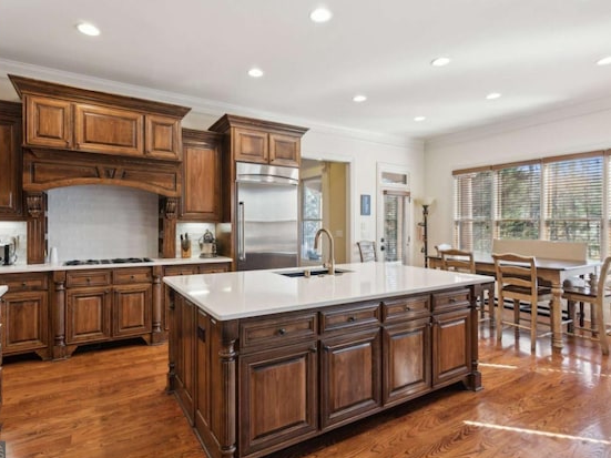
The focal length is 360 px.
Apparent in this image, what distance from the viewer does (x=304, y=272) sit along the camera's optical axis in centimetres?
295

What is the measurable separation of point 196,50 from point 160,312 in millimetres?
2702

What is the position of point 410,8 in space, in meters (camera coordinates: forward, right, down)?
(2.74, 0.79, -1.68)

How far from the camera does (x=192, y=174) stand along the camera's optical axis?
429 cm

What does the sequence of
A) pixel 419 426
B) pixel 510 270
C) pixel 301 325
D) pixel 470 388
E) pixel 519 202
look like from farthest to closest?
pixel 519 202 > pixel 510 270 > pixel 470 388 > pixel 419 426 > pixel 301 325

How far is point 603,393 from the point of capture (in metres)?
2.82

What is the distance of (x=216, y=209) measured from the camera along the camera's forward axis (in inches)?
176

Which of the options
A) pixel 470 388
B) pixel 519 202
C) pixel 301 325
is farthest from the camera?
pixel 519 202

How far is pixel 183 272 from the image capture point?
3.96 metres

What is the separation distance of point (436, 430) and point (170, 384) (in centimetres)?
190

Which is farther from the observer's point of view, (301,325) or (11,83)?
(11,83)

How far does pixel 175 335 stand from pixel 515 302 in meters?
3.78

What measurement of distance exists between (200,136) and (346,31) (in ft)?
7.11

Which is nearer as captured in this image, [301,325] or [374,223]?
[301,325]

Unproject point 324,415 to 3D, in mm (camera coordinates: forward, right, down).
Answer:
(2049, 104, 1067)

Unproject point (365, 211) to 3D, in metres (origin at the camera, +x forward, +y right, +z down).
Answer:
(6.29, 1.04, -0.31)

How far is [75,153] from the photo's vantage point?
3.55 meters

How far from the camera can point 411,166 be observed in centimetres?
693

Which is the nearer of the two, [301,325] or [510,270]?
[301,325]

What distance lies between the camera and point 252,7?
2662mm

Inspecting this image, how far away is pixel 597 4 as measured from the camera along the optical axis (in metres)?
2.76

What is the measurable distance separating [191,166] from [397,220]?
4.09m

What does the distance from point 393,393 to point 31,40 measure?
4.14 meters
